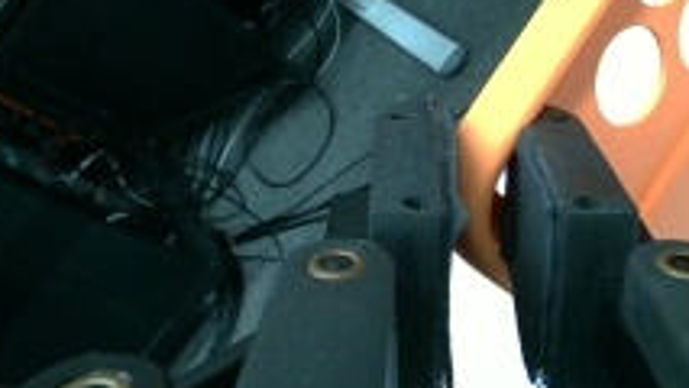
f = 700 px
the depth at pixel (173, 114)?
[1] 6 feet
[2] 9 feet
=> [1]
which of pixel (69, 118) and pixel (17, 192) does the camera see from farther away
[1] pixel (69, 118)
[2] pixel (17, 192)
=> [1]
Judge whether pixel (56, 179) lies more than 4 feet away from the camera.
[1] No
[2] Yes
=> [2]
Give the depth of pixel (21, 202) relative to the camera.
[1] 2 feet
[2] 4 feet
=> [2]
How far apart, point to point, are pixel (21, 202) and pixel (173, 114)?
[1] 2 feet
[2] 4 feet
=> [1]
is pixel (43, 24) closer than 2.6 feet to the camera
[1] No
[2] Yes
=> [1]
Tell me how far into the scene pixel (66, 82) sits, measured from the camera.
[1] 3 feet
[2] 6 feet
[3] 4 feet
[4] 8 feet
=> [2]
